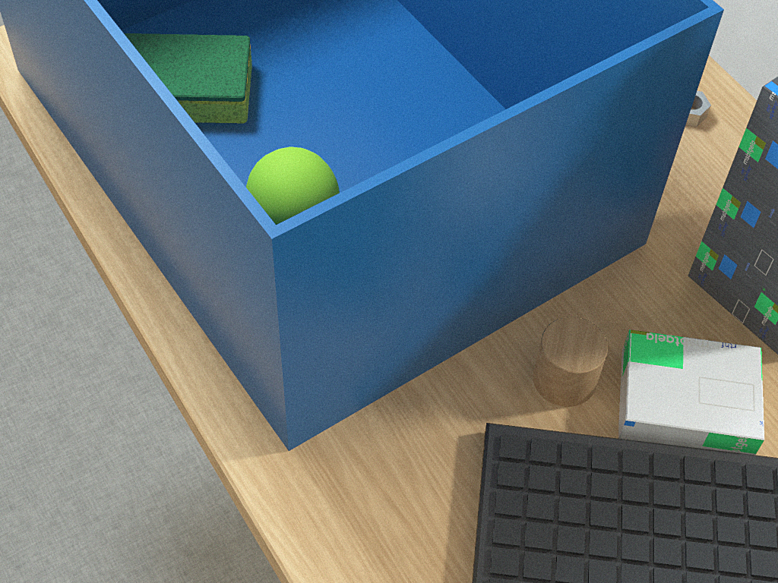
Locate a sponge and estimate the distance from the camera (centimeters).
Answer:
[201, 72], 91.3 centimeters

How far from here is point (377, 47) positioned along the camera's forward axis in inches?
38.45

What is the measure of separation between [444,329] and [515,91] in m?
0.231

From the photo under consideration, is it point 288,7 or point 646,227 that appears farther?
point 288,7

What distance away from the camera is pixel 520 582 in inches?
27.97

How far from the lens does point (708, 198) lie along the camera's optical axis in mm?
900

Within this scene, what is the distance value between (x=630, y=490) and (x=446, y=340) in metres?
0.149

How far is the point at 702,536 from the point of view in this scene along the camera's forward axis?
727 millimetres

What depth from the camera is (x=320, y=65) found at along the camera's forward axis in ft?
3.159

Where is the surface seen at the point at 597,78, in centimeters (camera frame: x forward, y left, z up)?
(66.5, -11.4, 11.6)

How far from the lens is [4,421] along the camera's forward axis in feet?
4.885

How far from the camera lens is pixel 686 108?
2.483 feet

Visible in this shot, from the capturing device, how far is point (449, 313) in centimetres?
76.5

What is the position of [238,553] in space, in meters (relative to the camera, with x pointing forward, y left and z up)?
(1.401, 0.172, -0.300)

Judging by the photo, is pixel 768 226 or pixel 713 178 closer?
pixel 768 226

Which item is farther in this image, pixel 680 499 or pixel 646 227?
pixel 646 227

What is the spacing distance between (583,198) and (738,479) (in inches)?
7.76

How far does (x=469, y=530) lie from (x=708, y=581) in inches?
5.61
